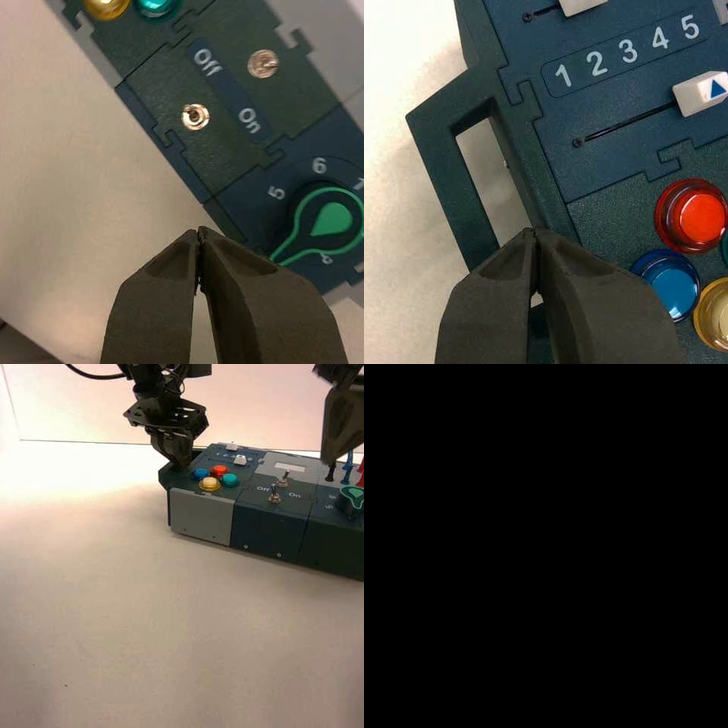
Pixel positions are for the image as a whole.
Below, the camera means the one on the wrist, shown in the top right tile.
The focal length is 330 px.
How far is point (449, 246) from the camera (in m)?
0.22
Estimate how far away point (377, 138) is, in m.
0.21
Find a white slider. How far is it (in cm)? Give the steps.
Location: (703, 92)
Edge pixels: (697, 76), (710, 107)
Size in the image = √((710 − 697)² + (107 − 76)²) = 34 px
True size ≈ 1.3 cm
Depth = focal length × true size ÷ size in the image = 330 × 1.3 ÷ 34 = 12.6 cm
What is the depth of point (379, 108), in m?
0.21
